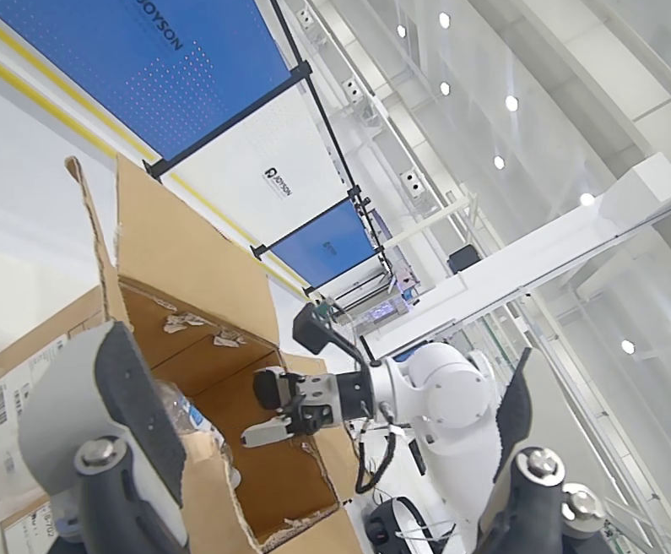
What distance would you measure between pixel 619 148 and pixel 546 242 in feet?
5.225

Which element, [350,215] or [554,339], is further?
[554,339]

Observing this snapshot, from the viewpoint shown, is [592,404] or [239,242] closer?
[239,242]

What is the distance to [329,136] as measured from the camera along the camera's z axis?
3.017 metres

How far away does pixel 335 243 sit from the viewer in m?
4.270

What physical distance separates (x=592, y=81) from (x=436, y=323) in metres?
3.734

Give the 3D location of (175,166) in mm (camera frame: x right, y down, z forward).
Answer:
(-1026, -709, 2673)

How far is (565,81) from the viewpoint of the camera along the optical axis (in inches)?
233.99

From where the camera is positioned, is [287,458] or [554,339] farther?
[554,339]

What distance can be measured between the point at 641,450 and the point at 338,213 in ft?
21.304

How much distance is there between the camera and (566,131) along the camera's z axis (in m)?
6.139

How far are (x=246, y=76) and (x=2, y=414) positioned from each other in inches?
94.77

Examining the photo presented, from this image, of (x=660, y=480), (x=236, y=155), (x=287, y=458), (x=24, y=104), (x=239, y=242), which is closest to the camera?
(x=287, y=458)

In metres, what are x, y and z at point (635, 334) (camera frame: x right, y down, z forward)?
(4.807, 0.893, 6.343)

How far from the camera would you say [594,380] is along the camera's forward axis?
21.915ft

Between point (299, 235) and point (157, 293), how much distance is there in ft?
11.674

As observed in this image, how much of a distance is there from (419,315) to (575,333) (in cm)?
301.4

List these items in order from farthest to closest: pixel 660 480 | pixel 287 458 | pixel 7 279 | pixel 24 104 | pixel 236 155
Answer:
pixel 660 480, pixel 236 155, pixel 24 104, pixel 287 458, pixel 7 279

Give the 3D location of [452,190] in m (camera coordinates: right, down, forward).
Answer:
(2.060, -1.507, 7.386)

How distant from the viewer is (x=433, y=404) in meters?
0.431

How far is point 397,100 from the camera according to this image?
7676 mm

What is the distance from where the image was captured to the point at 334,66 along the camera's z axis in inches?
269.97

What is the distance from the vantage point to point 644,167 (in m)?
4.880
